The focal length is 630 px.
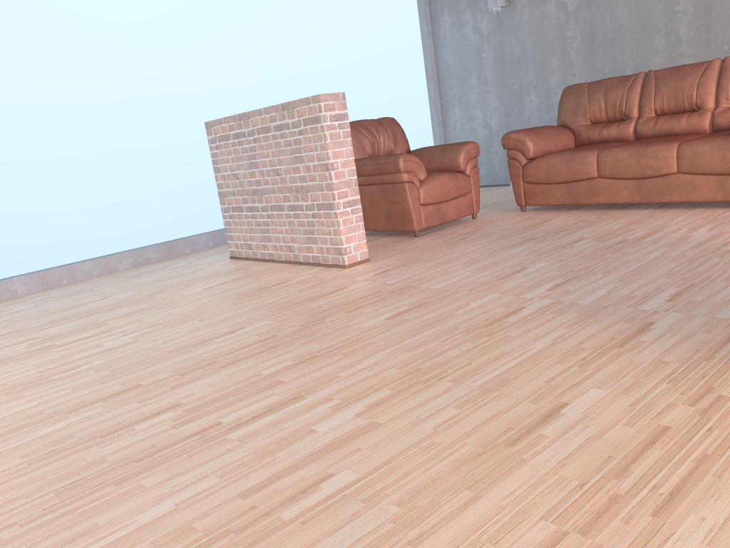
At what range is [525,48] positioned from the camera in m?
6.68

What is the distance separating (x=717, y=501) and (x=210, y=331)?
7.33ft

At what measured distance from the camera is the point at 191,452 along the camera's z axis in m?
1.74

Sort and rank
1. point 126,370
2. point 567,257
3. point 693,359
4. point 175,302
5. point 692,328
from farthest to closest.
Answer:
point 175,302 → point 567,257 → point 126,370 → point 692,328 → point 693,359

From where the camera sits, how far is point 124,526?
1.43 metres

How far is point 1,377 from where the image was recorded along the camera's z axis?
2703 millimetres

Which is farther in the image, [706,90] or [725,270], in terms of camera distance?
[706,90]

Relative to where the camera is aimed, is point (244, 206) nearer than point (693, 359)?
No

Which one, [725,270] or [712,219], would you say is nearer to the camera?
[725,270]

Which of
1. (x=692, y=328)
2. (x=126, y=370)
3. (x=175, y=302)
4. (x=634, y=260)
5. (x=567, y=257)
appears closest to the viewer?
(x=692, y=328)

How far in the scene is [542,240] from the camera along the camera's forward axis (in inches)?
154

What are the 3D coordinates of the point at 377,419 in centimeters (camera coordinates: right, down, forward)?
(4, 41, 178)

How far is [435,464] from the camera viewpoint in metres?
1.49

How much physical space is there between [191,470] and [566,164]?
390cm

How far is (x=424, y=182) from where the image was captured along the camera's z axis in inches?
185

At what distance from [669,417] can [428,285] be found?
1725 millimetres

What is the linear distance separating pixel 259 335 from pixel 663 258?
6.40ft

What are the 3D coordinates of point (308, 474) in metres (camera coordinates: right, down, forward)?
(-0.14, 0.49, 1.53)

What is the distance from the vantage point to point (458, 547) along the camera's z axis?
3.90 ft

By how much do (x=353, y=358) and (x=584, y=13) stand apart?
524cm

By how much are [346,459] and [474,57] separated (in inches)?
254

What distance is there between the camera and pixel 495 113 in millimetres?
7152

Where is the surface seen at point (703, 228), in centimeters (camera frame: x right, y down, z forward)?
(191, -26, 357)
